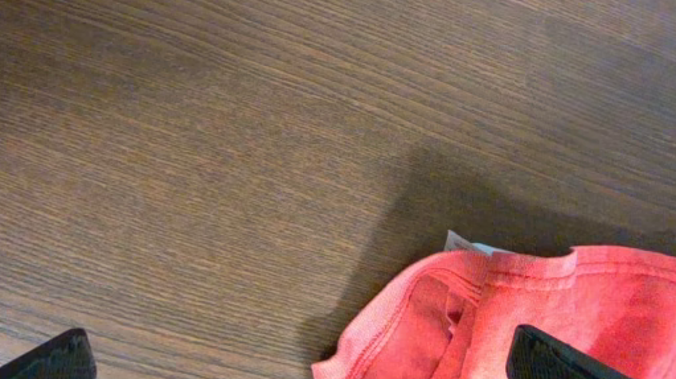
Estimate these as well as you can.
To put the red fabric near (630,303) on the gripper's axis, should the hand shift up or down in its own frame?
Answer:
It's down in the gripper's frame.
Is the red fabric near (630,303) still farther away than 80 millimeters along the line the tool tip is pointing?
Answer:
Yes.
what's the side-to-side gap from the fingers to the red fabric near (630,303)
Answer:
6.6 inches right, more or less.
